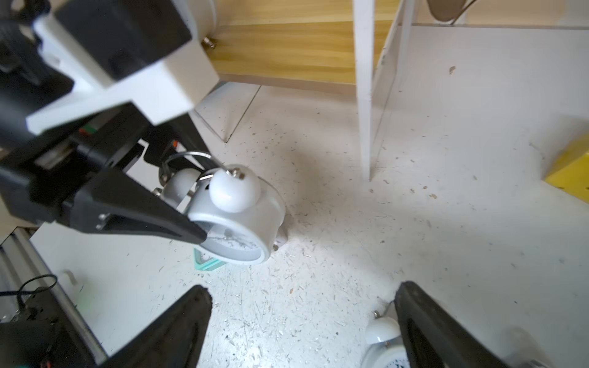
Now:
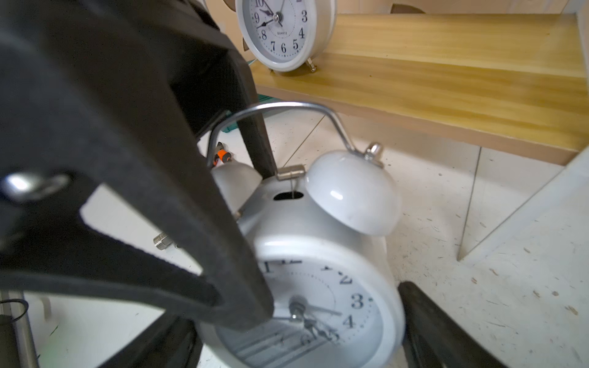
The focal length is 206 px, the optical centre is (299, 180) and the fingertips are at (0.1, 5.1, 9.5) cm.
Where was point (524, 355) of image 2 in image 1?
[396, 231]
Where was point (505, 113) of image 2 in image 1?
[329, 62]
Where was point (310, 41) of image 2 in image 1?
[194, 26]
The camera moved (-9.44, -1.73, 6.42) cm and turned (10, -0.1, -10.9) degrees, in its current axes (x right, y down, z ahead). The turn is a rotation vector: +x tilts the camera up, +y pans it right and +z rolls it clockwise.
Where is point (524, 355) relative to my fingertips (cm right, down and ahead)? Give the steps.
Same point in image 1: (396, 231)
Lens distortion: small
With the camera's turn undone = (396, 231) rotated by (-10, 0.1, 10.9) degrees = (387, 290)
Shift in x = 387 - 524 = -137 px
Pixels from centre = 387 - 299 = 88 px
Depth = (focal length * move right - pixels from centre * move ahead) / shift = (206 * (-9.44) - 88 * 6.42) / (-137) = (-1944.64 - 564.96) / (-137) = -2509.6 / (-137) = 18.3 cm
Right of the camera ~ 20.0 cm
Down from the camera ~ 14.6 cm
Offset = (right, down, depth) - fingertips = (20.0, 14.6, 18.3) - (0.1, 5.1, 9.5) = (19.9, 9.5, 8.8) cm
Between the fingers? no
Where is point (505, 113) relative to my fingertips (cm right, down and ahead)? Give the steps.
Same point in image 1: (329, 62)
Lens distortion: small
With the camera's turn undone = (329, 62) rotated by (-10, 0.1, 10.9) degrees = (344, 113)
Shift in x = 344 - 505 = -161 px
Pixels from centre = 344 - 299 = 45 px
Depth = (focal length * move right - pixels from centre * move ahead) / shift = (206 * (-9.44) - 45 * 6.42) / (-161) = (-1944.64 - 288.9) / (-161) = -2233.54 / (-161) = 13.9 cm
Right of the camera ~ 13.9 cm
Down from the camera ~ -4.2 cm
Offset = (right, down, depth) - fingertips = (13.9, -4.2, 13.9) - (0.1, 5.1, 9.5) = (13.8, -9.3, 4.4) cm
Between the fingers? no
